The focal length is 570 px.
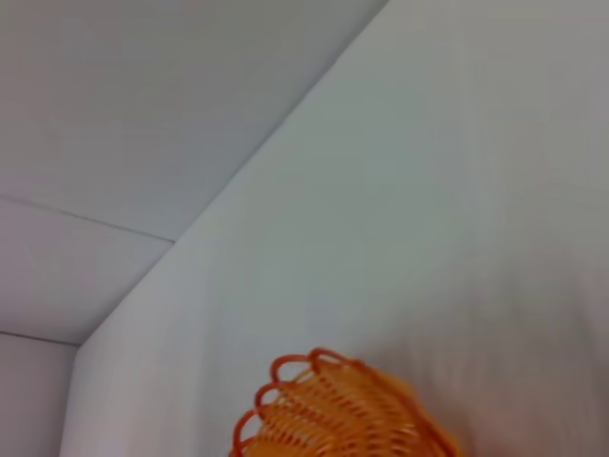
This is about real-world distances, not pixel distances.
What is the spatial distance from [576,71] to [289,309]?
0.230 meters

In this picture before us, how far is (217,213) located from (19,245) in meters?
0.256

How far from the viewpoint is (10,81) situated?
43.6 centimetres

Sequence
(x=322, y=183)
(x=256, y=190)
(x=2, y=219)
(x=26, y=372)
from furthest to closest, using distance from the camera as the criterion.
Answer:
1. (x=26, y=372)
2. (x=2, y=219)
3. (x=256, y=190)
4. (x=322, y=183)

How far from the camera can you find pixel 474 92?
0.290 m

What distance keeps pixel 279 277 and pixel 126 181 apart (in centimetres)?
21.4

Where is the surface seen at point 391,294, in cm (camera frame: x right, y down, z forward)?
(4.3, 3.4, 30.4)

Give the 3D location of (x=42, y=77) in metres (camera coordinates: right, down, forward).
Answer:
(-0.200, -0.113, 0.433)

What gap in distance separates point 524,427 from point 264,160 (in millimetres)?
329

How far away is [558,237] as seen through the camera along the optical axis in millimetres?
227

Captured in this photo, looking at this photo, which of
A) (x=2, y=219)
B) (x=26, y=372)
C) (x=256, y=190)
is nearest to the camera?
(x=256, y=190)

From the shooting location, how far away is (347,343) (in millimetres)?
325

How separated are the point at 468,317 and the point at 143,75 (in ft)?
0.998

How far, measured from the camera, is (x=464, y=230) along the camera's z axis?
0.889 feet

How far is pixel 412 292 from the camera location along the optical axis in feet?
0.954

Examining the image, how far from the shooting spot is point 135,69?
427 mm

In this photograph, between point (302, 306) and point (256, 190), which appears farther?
point (256, 190)

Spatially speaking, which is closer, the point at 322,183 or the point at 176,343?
the point at 322,183

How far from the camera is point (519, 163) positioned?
0.832 ft

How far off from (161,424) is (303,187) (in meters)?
0.274

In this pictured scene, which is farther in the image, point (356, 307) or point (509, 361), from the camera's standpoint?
point (356, 307)

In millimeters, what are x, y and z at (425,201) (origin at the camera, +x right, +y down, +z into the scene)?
(60, -15, 300)

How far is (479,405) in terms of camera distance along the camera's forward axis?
23.8 centimetres
